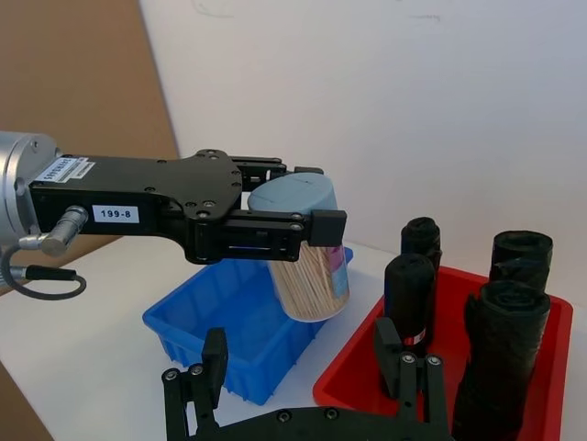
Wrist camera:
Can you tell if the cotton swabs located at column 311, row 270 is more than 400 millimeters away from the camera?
No
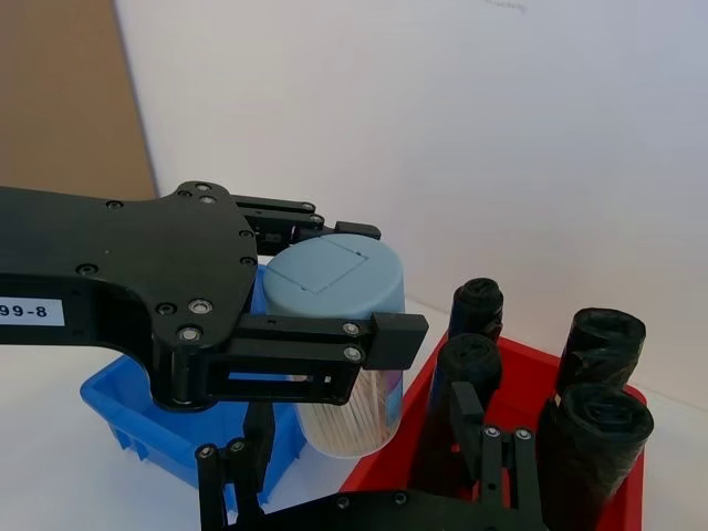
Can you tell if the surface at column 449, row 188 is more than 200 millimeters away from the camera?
Yes
